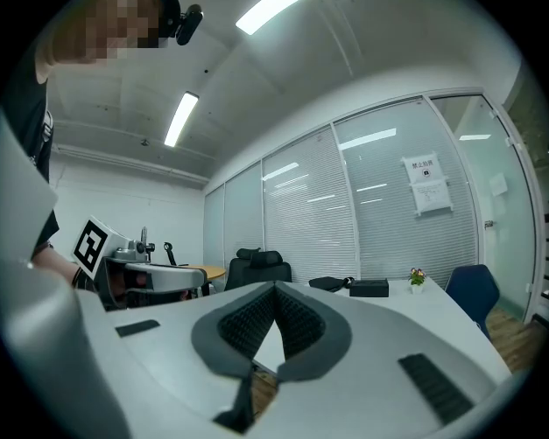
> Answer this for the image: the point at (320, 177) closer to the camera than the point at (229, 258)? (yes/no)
Yes
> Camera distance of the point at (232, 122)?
7.6 feet
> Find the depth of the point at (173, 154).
8.5 feet
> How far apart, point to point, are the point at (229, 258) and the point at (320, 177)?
6.1 feet
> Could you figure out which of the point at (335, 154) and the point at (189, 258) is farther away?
The point at (189, 258)
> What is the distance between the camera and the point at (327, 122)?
3.9 feet
